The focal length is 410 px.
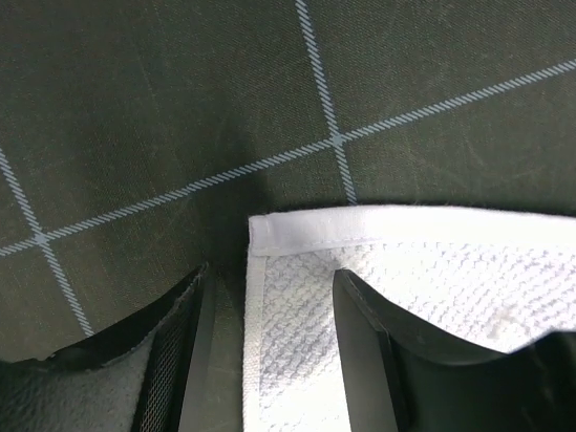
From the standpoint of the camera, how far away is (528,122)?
15.1cm

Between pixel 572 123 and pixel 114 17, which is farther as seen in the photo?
pixel 572 123

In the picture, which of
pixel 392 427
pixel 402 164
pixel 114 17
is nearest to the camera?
pixel 392 427

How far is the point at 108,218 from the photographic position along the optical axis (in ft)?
0.468

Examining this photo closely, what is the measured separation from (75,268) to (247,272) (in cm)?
6.2

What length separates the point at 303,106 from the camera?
5.56 inches

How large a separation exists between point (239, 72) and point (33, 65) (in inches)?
2.55

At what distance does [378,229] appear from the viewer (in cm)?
15.2

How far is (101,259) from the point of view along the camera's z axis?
14.6 centimetres

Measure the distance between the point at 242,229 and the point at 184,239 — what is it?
2.1 centimetres

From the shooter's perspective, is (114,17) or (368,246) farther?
(368,246)

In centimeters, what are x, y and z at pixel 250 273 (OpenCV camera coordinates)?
(-1.4, 2.1, 15.0)

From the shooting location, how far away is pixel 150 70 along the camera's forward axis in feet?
0.437

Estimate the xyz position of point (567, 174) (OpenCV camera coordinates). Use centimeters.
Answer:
(10.7, -1.6, 15.8)

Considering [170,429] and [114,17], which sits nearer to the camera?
[170,429]

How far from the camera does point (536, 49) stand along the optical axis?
14.5 cm

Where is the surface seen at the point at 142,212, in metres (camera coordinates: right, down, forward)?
(-0.051, -0.001, 0.143)

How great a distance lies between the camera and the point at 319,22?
0.444 ft

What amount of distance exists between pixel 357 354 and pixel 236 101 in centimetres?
8.8

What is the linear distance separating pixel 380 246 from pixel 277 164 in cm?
4.9

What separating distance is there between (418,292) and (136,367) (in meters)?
0.119

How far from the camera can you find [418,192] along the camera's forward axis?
0.153 meters

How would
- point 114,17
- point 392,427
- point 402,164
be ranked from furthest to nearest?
point 402,164 > point 114,17 > point 392,427
